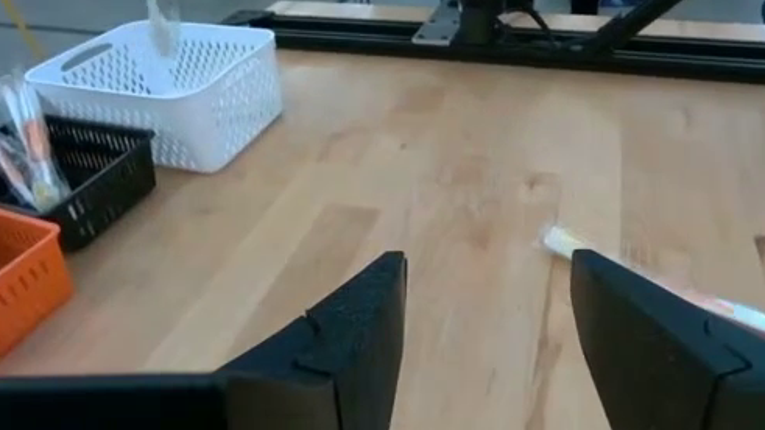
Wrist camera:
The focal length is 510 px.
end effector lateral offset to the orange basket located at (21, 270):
Left by 27.1 centimetres.
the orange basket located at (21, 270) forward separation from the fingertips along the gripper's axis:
17.5 centimetres.
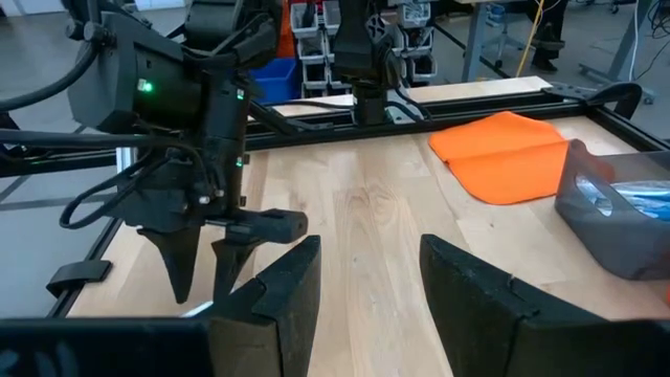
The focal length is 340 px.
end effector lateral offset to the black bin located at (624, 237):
Right by 25.3 centimetres.
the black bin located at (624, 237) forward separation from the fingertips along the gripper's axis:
17.8 centimetres.
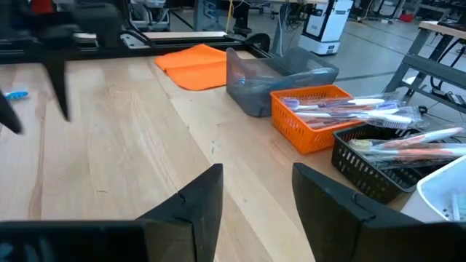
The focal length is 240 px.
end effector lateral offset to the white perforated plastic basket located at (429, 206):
Right by 16.0 centimetres.
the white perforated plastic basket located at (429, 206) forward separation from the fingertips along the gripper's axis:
7.2 centimetres.
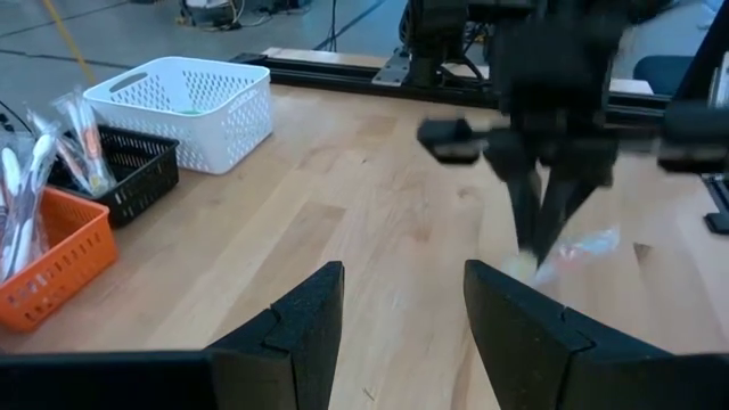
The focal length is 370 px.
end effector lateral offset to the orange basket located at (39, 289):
Left by 27.0 centimetres.
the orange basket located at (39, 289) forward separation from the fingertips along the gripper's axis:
15.1 centimetres.
